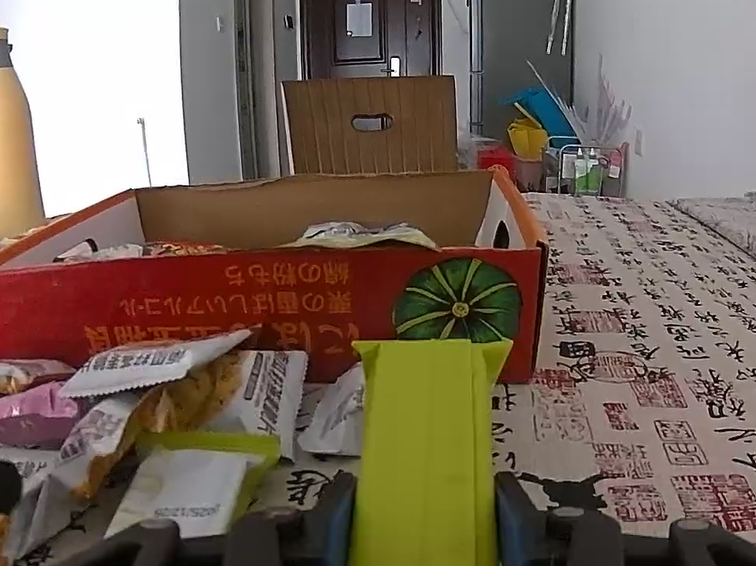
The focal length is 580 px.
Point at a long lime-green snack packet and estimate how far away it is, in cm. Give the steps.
Pixel: (427, 459)
Edges: (356, 490), (494, 492)
Span in the image = √((494 - 356)² + (492 - 490)²) = 138 px
True span ≈ 3.2 cm
Distance = focal length · true span / span in the image = 580 · 3.2 / 138 = 13.4 cm
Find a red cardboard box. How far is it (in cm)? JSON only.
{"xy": [269, 304], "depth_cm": 26.3}
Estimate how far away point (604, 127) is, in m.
2.228
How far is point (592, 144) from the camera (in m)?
2.266
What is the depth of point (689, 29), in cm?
128.8
